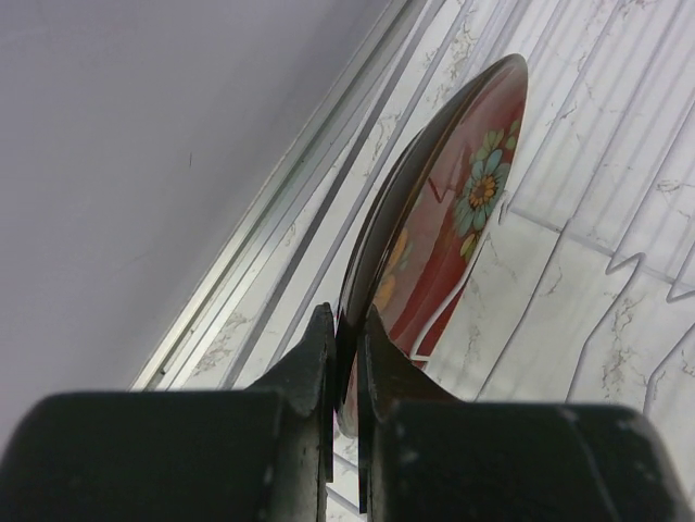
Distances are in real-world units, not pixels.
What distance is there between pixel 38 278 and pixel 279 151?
0.176 meters

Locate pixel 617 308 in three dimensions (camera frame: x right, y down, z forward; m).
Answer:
(0.151, 0.026, 0.242)

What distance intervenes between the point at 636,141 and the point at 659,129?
14 millimetres

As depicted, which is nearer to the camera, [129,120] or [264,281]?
[129,120]

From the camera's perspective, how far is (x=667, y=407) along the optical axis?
0.232 m

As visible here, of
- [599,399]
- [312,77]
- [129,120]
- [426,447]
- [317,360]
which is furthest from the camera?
[312,77]

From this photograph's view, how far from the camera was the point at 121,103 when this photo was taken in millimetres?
185

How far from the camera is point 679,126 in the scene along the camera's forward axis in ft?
0.813

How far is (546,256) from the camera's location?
0.252 metres

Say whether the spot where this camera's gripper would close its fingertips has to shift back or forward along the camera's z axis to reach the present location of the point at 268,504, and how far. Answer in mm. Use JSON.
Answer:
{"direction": "back", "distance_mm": 114}

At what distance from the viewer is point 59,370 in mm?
252

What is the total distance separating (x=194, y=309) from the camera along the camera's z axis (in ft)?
1.076

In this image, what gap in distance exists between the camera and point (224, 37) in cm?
21.2

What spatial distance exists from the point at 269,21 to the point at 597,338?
0.257m

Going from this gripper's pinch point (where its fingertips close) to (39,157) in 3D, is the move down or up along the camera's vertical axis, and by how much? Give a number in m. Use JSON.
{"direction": "up", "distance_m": 0.061}

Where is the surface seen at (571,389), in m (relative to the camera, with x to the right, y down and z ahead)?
(0.125, 0.073, 0.241)

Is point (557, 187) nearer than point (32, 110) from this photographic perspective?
No

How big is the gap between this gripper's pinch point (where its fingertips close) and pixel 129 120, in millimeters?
139

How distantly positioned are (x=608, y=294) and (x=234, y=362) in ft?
0.765

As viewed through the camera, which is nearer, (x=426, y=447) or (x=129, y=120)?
(x=426, y=447)

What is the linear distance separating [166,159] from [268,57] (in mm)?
85

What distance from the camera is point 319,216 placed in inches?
11.01

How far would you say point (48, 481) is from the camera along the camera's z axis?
0.098 ft

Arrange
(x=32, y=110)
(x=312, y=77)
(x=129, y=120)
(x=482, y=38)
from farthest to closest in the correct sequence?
1. (x=312, y=77)
2. (x=482, y=38)
3. (x=129, y=120)
4. (x=32, y=110)

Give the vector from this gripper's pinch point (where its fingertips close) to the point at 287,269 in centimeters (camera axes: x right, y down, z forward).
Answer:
(-4.2, -1.4, 13.1)

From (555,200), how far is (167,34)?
8.82 inches

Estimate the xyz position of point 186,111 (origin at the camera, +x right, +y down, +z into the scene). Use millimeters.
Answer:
(-87, -79, 220)
